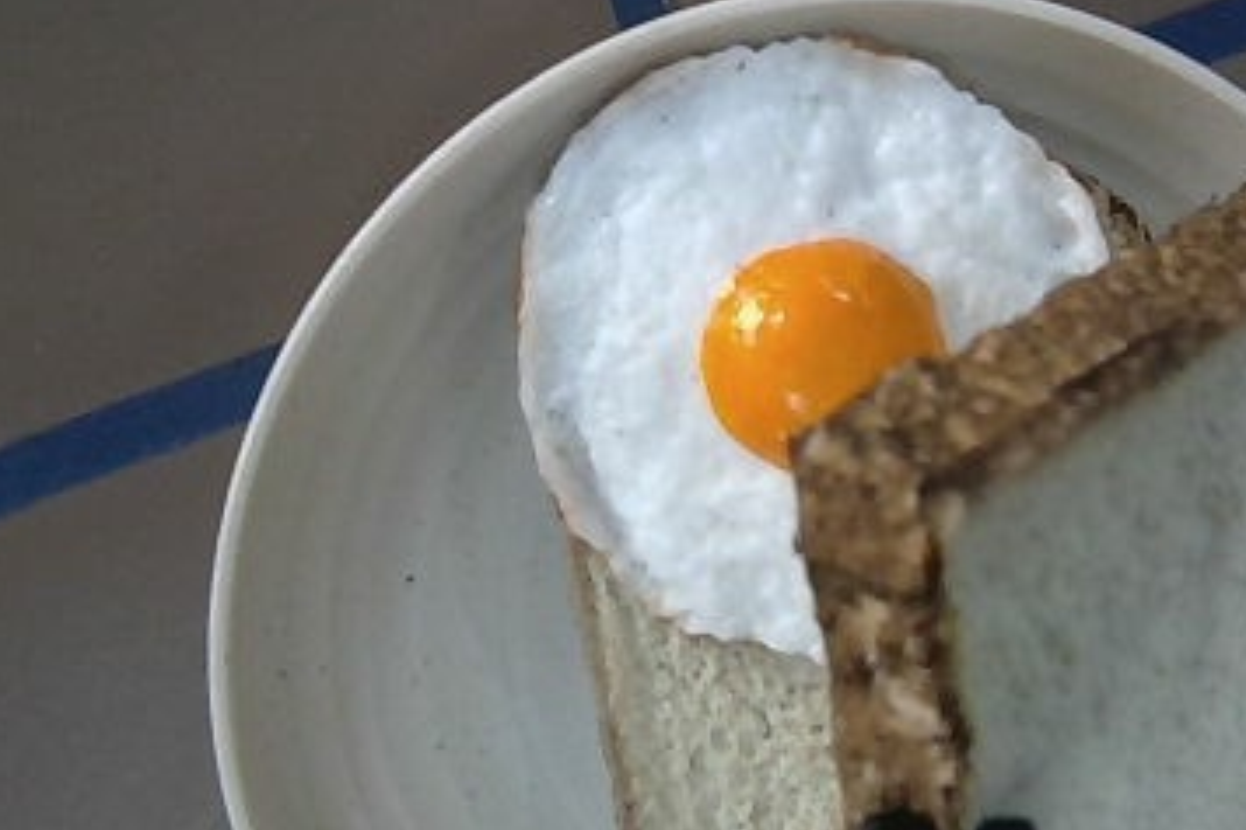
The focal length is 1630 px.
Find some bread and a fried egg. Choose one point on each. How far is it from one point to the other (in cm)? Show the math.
Bread: at (1086, 523), depth ≈ 15.8 cm
Fried egg: at (799, 215), depth ≈ 23.9 cm
Gap across the image ≈ 4.6 cm
Depth gap = 23.9 - 15.8 = 8.1 cm
Distance = √(gap across the image² + depth gap²) = √(4.6² + 8.1²) = 9.3 cm
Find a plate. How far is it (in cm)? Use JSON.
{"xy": [404, 695], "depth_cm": 25.4}
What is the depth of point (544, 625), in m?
0.260
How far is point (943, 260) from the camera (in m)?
0.242
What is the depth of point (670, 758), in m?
0.249
